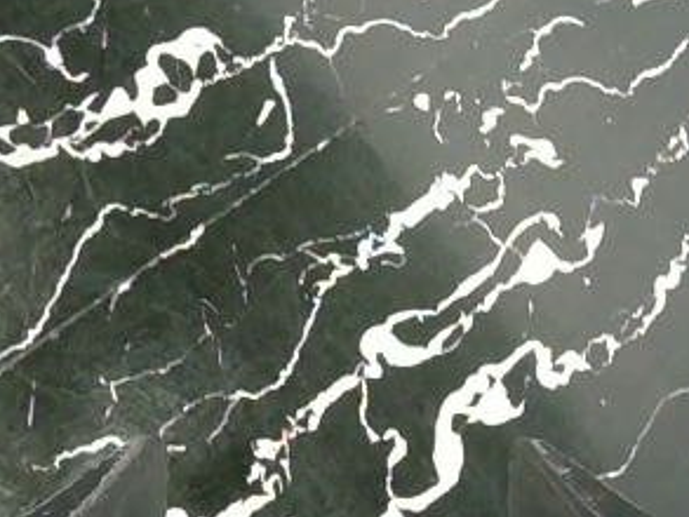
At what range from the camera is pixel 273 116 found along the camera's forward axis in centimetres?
35.3

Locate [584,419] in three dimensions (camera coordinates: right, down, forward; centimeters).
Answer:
(9.6, 6.5, 36.4)

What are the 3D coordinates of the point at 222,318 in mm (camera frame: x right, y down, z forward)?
(-44, 22, 329)

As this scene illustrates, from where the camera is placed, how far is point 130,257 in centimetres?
32.4

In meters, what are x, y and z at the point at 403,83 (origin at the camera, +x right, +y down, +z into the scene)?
(0.023, -0.069, 0.374)

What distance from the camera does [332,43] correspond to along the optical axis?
0.368m

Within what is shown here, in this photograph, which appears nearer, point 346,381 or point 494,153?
point 346,381

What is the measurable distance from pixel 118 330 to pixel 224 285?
41mm

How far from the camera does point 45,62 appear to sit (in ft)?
1.087

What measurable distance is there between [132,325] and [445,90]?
158mm

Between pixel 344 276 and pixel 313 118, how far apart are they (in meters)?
0.062

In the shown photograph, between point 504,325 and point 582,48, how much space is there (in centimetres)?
13.1

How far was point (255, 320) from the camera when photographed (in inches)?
13.09

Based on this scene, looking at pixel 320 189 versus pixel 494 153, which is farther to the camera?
pixel 494 153

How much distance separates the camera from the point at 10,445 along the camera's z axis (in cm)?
29.7

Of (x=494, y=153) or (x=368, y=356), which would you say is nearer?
(x=368, y=356)

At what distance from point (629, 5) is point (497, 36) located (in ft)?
0.232

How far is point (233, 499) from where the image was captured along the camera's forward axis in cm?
31.5

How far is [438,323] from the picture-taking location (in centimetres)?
35.4

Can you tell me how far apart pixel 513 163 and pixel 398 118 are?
2.04 inches

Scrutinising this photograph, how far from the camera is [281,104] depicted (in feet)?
1.166
